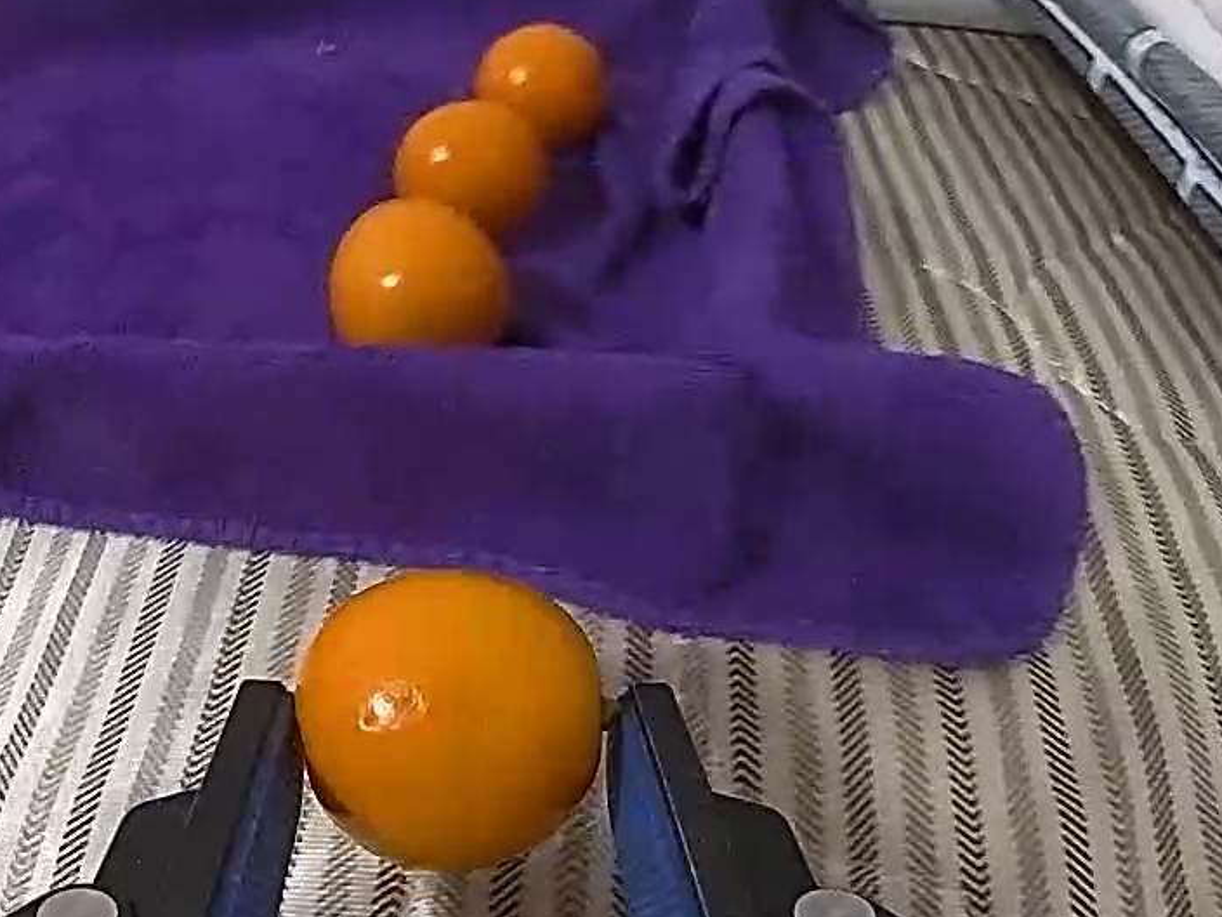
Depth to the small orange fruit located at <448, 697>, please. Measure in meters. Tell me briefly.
The camera sees the small orange fruit located at <448, 697> at a depth of 0.105 m.
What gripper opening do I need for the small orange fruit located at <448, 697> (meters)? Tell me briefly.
In reality, the small orange fruit located at <448, 697> is 0.032 m wide.
